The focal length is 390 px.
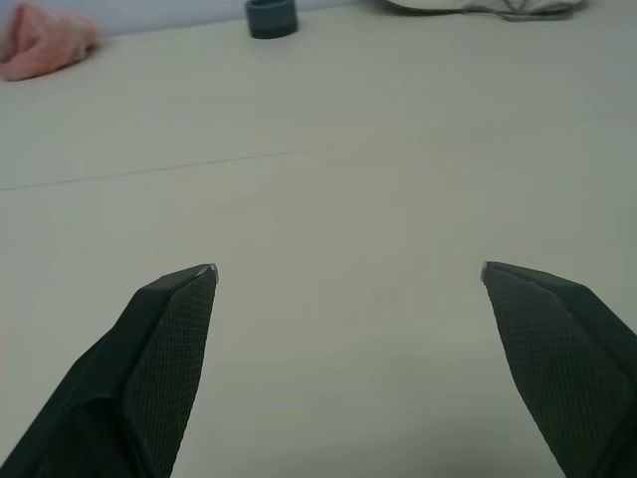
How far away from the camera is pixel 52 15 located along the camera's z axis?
19.27 inches

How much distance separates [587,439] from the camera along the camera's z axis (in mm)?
65

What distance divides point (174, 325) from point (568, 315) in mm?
72

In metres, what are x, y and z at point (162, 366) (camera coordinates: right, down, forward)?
(-0.027, 0.022, 0.069)

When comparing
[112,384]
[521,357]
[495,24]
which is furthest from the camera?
[495,24]

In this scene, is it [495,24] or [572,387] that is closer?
[572,387]

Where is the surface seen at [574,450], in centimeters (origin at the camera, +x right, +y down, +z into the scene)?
(4.5, 3.6, 6.8)

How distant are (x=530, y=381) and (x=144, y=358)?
7.5cm

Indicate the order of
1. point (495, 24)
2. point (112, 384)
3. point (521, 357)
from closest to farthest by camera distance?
point (112, 384) < point (521, 357) < point (495, 24)

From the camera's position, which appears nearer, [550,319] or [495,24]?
[550,319]

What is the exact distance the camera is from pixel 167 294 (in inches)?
2.93

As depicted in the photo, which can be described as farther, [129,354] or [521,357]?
[521,357]

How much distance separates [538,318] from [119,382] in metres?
0.08

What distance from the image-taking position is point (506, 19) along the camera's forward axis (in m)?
0.45

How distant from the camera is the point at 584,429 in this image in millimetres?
66

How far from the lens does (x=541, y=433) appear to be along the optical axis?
77 millimetres

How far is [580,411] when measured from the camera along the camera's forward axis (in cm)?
6.6

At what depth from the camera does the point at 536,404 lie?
0.08m

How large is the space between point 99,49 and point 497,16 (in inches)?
20.51

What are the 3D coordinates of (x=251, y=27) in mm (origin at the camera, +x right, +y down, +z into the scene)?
(-84, -271, 489)

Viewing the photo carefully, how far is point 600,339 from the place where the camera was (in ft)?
0.21

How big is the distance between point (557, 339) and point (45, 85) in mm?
563
